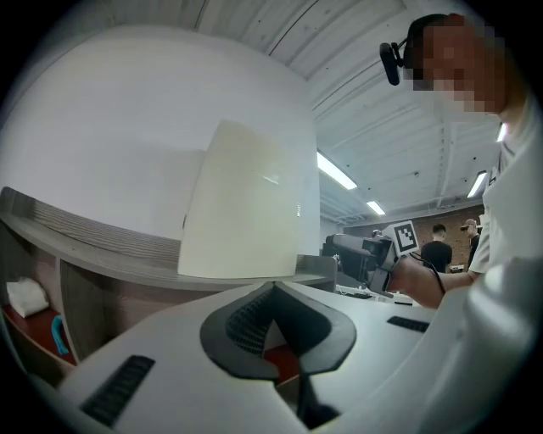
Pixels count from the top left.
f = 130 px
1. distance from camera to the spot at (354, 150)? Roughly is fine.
1.73 m
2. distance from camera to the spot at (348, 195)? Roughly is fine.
3.11 m
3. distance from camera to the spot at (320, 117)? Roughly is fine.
1.33 m
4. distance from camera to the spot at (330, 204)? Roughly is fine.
3.49 m
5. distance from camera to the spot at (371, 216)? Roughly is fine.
4.16 m
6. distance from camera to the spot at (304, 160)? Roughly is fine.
0.55 m
